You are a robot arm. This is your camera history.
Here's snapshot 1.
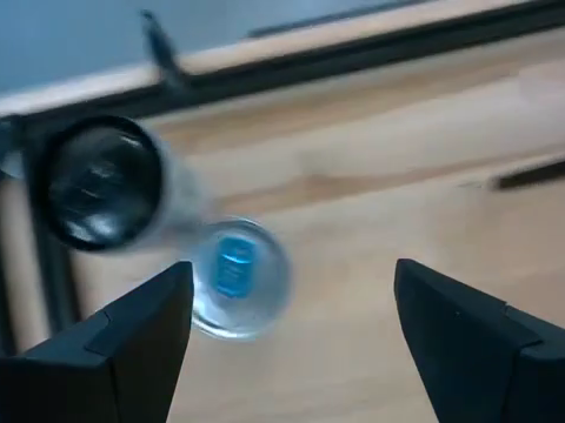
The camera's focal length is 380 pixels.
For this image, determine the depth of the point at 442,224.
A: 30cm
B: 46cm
A
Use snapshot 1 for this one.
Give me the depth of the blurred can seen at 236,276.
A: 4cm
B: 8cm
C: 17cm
C
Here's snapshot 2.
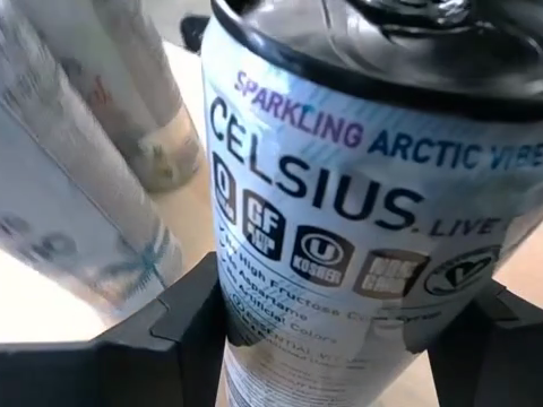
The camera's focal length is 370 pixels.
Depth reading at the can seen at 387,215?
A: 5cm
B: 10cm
A
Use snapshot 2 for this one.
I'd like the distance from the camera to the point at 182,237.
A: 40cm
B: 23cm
B
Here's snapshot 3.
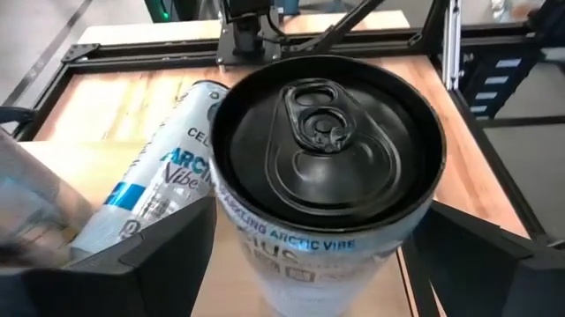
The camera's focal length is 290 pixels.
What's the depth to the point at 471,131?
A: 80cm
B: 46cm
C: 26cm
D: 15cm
B
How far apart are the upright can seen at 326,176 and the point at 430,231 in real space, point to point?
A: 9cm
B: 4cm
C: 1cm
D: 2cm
B
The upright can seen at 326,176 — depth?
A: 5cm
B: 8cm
B
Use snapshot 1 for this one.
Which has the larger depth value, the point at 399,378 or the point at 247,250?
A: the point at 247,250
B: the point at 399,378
B
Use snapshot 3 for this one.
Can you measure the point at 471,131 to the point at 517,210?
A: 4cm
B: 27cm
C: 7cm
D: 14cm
D
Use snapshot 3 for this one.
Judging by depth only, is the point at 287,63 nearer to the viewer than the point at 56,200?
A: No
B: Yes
B
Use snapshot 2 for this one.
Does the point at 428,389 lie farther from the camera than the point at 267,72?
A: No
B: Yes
B
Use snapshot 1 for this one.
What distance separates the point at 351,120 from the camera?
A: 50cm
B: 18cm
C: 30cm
C
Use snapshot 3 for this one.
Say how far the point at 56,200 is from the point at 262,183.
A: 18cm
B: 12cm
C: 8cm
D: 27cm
A
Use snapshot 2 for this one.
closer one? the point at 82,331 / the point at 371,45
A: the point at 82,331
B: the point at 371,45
B
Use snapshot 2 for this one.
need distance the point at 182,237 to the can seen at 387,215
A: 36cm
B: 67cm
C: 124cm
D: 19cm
D
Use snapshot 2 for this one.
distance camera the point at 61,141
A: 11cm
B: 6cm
A
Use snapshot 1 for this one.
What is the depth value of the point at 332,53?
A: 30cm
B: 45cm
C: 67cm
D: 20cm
A
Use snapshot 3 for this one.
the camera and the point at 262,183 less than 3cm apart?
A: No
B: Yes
A
